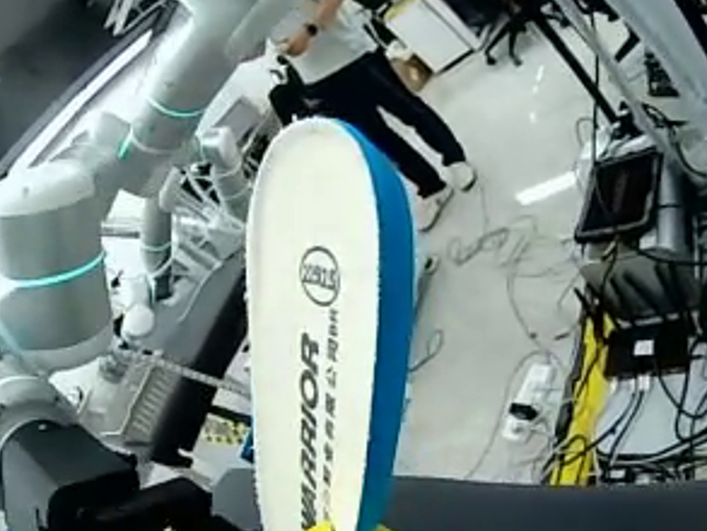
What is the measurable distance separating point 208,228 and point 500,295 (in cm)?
118.3

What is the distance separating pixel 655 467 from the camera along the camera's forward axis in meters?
0.83

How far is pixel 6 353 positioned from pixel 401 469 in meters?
1.43

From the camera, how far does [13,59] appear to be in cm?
396.1

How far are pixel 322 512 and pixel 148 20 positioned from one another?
6.44 metres

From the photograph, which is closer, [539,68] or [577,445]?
[577,445]

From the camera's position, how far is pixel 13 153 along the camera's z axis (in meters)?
3.97

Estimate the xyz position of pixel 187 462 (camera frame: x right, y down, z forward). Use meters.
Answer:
(-0.455, 0.521, 1.254)

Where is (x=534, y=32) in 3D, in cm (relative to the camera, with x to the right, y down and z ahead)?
(123.7, -166.8, 315.4)

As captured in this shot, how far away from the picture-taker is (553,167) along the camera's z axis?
2.00 m

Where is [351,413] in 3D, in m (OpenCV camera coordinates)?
(0.000, 0.030, 0.099)

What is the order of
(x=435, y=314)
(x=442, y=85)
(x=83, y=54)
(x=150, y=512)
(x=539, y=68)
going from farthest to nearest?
(x=83, y=54)
(x=442, y=85)
(x=539, y=68)
(x=435, y=314)
(x=150, y=512)

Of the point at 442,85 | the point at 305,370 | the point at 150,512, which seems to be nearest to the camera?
the point at 305,370

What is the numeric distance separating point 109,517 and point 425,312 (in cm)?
187.0

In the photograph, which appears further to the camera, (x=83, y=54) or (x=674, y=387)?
(x=83, y=54)

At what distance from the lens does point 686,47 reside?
68.5cm

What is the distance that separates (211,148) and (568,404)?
138.8 cm

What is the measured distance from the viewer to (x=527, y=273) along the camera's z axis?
170.4 cm

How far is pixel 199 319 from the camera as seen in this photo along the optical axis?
145.0 centimetres

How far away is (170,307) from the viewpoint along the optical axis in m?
1.61

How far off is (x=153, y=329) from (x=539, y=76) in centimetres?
244.0

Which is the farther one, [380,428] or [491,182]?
[491,182]

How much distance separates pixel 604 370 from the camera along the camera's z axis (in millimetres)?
1082
